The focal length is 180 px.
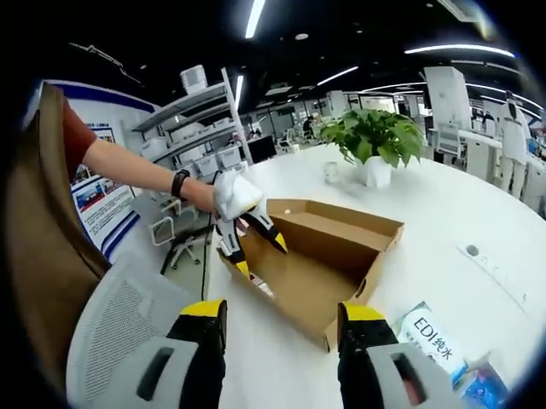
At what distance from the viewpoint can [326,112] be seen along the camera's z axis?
17.552 ft

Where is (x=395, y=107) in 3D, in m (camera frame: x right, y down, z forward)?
(3.560, -3.563, 4.039)

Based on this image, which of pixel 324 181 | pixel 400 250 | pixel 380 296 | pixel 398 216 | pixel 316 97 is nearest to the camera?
pixel 380 296

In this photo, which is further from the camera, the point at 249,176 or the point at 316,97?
the point at 316,97

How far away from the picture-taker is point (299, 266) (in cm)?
38.4

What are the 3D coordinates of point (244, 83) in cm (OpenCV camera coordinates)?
(-99.0, -352.6, 359.4)

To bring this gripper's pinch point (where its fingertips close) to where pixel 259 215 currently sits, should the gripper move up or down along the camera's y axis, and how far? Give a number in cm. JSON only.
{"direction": "up", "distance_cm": 6.5}

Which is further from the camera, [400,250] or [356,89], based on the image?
[356,89]

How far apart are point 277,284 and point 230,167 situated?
81.31 inches

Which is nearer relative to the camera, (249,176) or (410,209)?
(410,209)

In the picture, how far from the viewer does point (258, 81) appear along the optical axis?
144.63 inches

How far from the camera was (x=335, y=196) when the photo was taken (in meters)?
0.639

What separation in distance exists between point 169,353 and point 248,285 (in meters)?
0.311

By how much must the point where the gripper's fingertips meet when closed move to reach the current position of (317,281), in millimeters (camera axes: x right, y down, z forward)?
(57, 65, 206)

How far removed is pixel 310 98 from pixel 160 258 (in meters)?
6.348

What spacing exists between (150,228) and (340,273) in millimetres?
1814

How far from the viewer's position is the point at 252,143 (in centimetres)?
250.8

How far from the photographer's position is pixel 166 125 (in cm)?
261.5

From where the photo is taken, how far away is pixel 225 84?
1.581 metres

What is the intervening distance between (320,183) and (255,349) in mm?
697

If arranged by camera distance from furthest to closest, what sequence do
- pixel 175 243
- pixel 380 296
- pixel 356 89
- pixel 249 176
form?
1. pixel 356 89
2. pixel 175 243
3. pixel 249 176
4. pixel 380 296

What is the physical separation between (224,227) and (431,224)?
0.505m

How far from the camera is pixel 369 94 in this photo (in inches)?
170.01

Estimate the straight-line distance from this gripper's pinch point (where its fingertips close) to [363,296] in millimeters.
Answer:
143

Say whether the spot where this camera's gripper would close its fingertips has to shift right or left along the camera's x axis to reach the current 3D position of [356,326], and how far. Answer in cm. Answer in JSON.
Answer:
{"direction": "right", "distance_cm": 2.3}

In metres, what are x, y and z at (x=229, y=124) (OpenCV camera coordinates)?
(-0.641, -1.141, 1.868)

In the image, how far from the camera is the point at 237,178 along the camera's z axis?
287 mm
